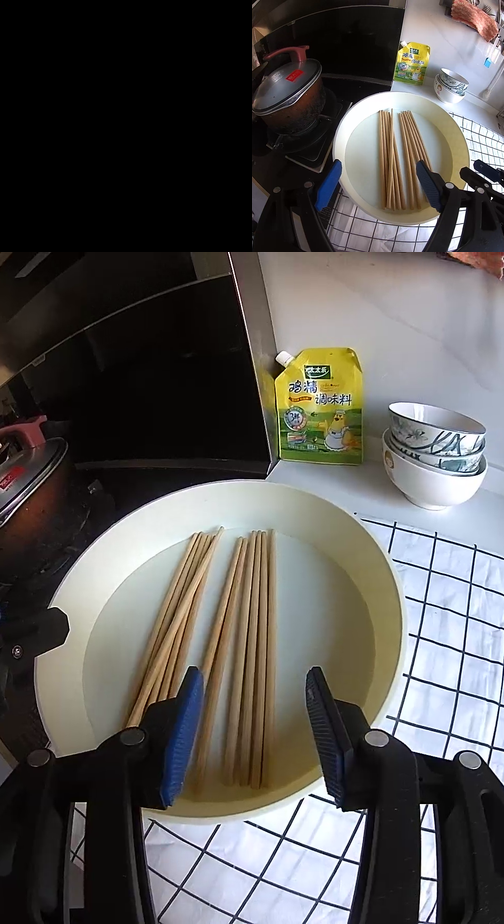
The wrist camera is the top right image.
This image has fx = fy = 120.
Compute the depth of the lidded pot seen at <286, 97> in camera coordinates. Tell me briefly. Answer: Roughly 6.0 inches.
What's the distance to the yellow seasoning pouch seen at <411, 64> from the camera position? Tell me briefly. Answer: Somewhere near 16.2 inches.
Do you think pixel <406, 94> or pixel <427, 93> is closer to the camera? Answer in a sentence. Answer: It's pixel <406, 94>.
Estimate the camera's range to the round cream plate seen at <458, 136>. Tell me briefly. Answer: Maybe 9.6 inches.
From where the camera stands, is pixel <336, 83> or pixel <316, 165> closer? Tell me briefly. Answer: Pixel <316, 165>, it seems.
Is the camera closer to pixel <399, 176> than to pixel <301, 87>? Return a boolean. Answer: False
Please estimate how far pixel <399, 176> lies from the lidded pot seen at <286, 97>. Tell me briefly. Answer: Somewhere around 10.2 inches.
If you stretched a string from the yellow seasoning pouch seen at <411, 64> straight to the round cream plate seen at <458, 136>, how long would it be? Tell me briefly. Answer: About 12.7 inches, straight-line.
